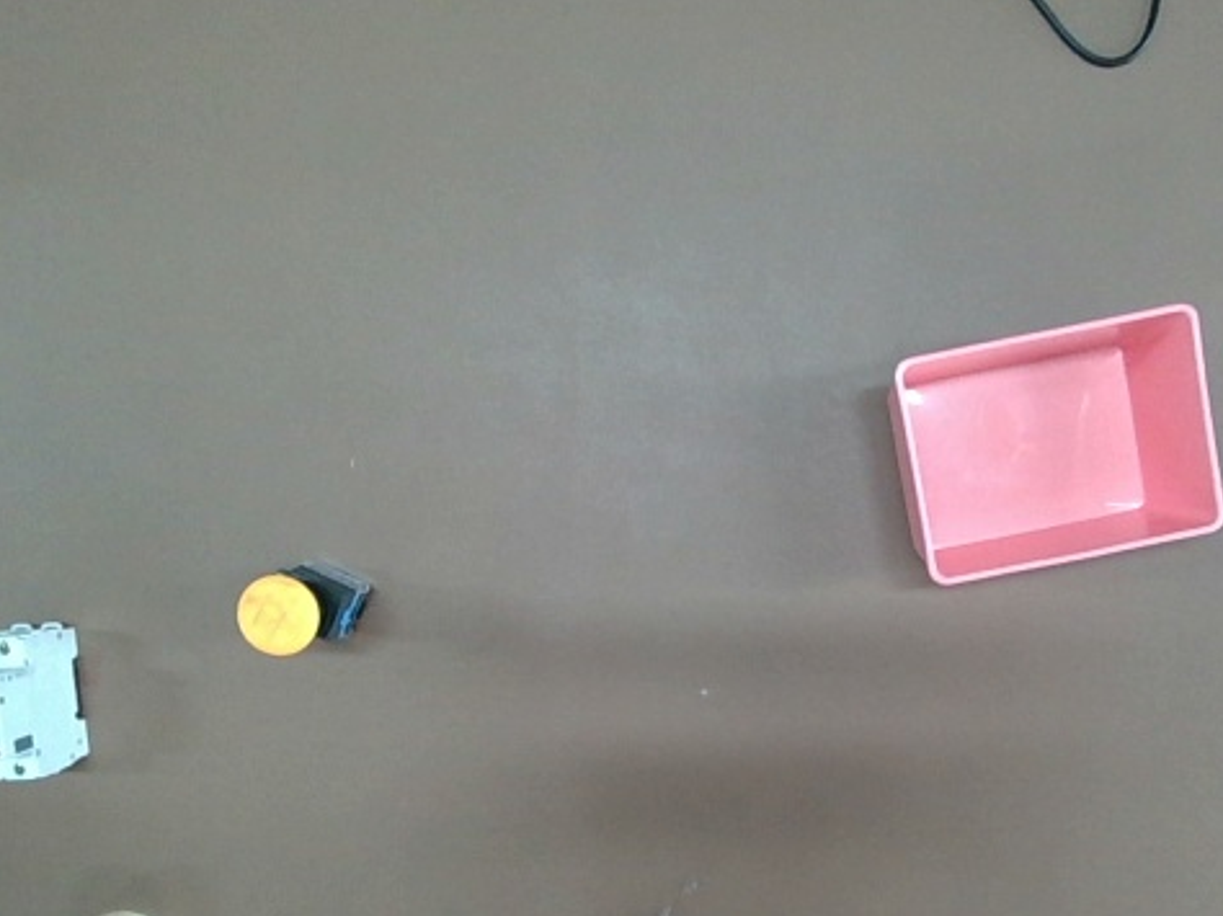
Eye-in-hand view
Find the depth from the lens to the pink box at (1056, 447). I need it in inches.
21.3 in

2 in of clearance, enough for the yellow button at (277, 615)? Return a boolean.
true

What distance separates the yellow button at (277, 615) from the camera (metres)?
0.475 m

